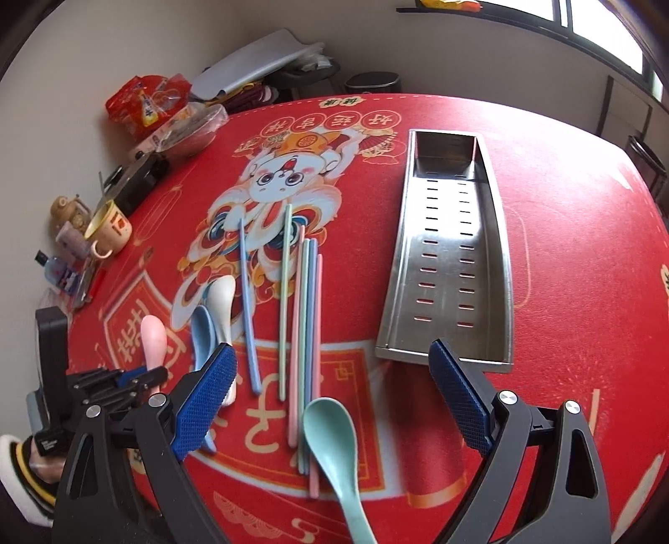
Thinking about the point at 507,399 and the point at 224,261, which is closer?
the point at 507,399

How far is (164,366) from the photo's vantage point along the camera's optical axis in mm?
236

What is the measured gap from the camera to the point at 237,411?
0.659ft

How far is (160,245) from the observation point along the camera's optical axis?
0.363 metres

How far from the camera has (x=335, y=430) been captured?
16.5 cm

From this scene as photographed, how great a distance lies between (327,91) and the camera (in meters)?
1.015

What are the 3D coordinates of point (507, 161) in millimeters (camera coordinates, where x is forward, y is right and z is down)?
(271, 248, -162)

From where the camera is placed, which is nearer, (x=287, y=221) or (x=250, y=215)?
(x=287, y=221)

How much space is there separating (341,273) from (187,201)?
34.0cm

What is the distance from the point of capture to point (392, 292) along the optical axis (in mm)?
180

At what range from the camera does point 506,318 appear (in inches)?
5.79

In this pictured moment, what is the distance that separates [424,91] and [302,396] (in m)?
1.290

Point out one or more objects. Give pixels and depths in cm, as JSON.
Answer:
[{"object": "steel tray", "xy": [452, 250], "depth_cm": 22.8}]

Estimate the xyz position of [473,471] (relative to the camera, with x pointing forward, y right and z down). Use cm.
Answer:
(13.0, 10.8, 14.5)

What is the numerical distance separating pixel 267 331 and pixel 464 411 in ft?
0.629

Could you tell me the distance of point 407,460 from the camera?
5.93 inches

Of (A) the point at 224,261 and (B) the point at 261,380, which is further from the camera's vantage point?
(A) the point at 224,261

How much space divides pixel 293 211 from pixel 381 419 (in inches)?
9.79
